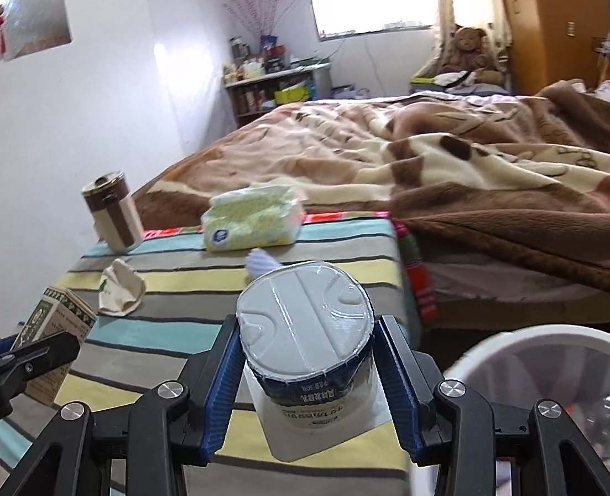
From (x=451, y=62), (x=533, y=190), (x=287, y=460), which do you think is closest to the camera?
(x=287, y=460)

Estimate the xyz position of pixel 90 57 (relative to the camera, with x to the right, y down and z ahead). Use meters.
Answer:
(-1.029, -0.906, 1.202)

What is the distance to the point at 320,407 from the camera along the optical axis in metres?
0.111

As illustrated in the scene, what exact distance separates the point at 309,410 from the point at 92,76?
1.743 m

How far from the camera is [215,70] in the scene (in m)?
2.200

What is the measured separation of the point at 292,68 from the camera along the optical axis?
7.777ft

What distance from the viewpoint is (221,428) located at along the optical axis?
3.21 inches

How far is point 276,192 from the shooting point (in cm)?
47.2

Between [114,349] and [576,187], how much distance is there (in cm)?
84.2

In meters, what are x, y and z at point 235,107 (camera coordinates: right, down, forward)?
(-0.539, -1.087, 2.455)

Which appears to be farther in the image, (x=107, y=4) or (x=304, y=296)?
(x=107, y=4)

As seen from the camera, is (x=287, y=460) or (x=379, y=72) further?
(x=379, y=72)

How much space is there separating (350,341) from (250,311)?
35mm

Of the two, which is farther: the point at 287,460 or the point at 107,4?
the point at 107,4

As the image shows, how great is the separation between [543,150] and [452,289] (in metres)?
0.512

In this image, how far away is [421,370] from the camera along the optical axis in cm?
8.7

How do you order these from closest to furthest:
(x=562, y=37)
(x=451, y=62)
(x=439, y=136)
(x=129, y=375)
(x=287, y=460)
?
(x=287, y=460), (x=129, y=375), (x=439, y=136), (x=562, y=37), (x=451, y=62)

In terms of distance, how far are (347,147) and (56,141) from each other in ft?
3.939

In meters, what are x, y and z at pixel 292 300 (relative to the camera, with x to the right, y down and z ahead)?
(-0.004, 0.018, 0.114)

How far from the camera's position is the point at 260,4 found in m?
2.254

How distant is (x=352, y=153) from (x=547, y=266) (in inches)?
23.77

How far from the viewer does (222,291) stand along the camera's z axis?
15.88 inches

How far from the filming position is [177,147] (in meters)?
1.900
